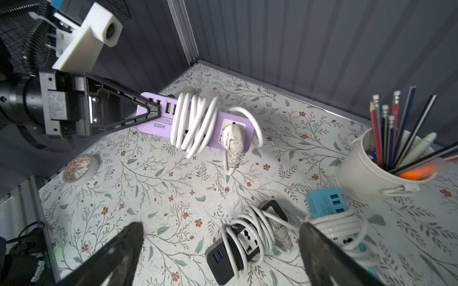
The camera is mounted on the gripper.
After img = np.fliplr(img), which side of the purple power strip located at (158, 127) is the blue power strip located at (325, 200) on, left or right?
left
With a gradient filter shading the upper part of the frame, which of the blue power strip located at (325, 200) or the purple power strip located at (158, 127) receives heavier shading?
the purple power strip
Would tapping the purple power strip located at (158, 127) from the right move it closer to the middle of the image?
no
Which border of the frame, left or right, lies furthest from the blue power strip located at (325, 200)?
left
